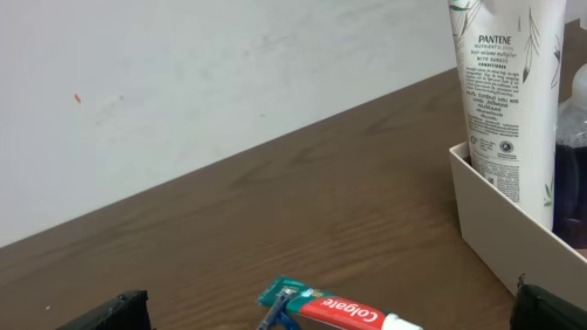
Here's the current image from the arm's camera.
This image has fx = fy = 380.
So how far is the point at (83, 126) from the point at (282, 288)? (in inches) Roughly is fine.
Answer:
17 inches.
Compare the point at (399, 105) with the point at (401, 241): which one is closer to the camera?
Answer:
The point at (401, 241).
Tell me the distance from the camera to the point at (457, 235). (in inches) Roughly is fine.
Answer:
13 inches.
